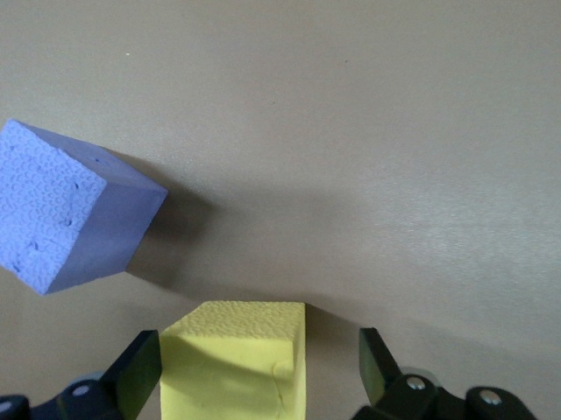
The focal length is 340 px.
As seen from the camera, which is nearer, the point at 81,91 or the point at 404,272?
the point at 404,272

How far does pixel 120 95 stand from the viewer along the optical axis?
0.702ft

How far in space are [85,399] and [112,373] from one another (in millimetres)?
16

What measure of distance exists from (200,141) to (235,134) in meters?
0.02

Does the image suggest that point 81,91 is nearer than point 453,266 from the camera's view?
No

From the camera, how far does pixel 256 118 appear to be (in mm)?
201

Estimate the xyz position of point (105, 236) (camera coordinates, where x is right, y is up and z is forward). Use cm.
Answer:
(-8.9, -1.3, 17.1)

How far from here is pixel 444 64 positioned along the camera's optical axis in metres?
0.19

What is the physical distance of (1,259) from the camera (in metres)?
0.15

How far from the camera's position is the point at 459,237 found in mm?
184

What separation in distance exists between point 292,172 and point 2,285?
20.7cm

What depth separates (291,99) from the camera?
0.650 feet

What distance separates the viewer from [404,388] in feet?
0.34

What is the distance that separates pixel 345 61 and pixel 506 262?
14.2 cm

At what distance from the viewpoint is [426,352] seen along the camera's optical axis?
0.606ft

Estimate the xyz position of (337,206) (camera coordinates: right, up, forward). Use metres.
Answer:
(0.031, 0.003, 0.193)
